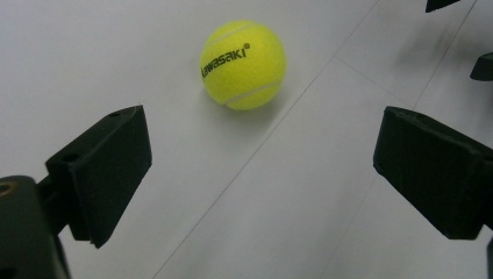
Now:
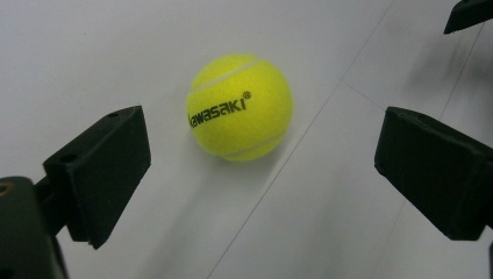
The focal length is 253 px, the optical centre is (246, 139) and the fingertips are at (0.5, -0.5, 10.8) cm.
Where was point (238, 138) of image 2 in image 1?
[240, 81]
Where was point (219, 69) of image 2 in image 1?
[226, 28]
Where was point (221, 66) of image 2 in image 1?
[227, 27]
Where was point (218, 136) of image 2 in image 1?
[223, 80]
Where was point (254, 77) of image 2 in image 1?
[253, 33]
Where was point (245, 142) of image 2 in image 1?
[245, 85]
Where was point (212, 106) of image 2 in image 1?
[219, 55]
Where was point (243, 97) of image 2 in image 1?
[244, 47]
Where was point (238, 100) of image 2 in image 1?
[239, 50]
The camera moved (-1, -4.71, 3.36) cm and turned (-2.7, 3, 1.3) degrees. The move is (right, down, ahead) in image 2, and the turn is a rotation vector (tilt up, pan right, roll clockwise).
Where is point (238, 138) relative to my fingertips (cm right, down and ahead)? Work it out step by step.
Match in image 1: (240, 81)
Lens distortion: small
Without the rotation = (240, 81) rotated by (2.7, -3, -1.3) degrees = (225, 68)
Shift in y = 68 − 138 = -70 px
Pixels from centre = 68 − 139 = -71 px
Depth = (focal length × move down − pixels from centre × move ahead) ÷ shift = (253 × (-4.71) − (-71) × 3.36) ÷ (-70) = (-1191.63 − (-238.56)) ÷ (-70) = -953.07 ÷ (-70) = 13.6 cm
Right of the camera = (x − centre x) × depth ÷ focal length = (238 − 246) × 13.6 ÷ 253 = -0.4 cm
Down from the camera = (y − centre y) × depth ÷ focal length = (138 − 139) × 13.6 ÷ 253 = -0.1 cm
Offset = (right, down, depth) − fingertips = (-0.4, -0.1, 13.6) − (0.5, -0.5, 10.8) = (-0.9, 0.4, 2.8) cm
Would the fingertips close on that exact spot? no
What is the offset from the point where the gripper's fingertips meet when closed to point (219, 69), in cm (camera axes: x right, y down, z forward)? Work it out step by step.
Match in image 1: (226, 28)
Lens distortion: small
Without the rotation = (226, 28) rotated by (2.7, -3, -1.3) degrees = (209, 13)
Shift in y = 13 − 69 = -56 px
Pixels from centre = 13 − 139 = -126 px
Depth = (focal length × move down − pixels from centre × move ahead) ÷ shift = (253 × (-4.71) − (-126) × 3.36) ÷ (-56) = (-1191.63 − (-423.36)) ÷ (-56) = -768.27 ÷ (-56) = 13.7 cm
Right of the camera = (x − centre x) × depth ÷ focal length = (219 − 246) × 13.7 ÷ 253 = -1.5 cm
Down from the camera = (y − centre y) × depth ÷ focal length = (69 − 139) × 13.7 ÷ 253 = -3.8 cm
Offset = (right, down, depth) − fingertips = (-1.5, -3.8, 13.7) − (0.5, -0.5, 10.8) = (-2.0, -3.3, 2.9) cm
Would the fingertips close on that exact spot? no
